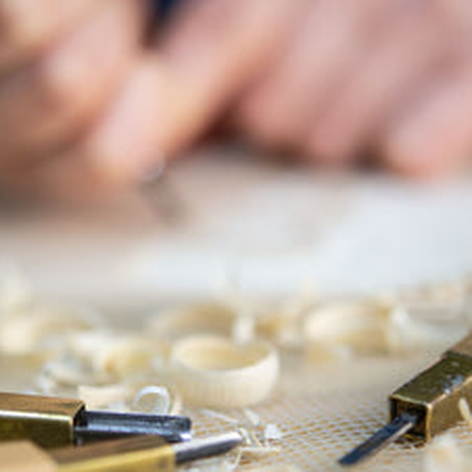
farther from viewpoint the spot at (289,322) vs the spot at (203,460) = spot at (289,322)
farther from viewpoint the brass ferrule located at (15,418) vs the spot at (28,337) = spot at (28,337)
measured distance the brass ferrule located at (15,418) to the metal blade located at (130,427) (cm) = 2.1
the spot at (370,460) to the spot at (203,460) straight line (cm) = 3.1
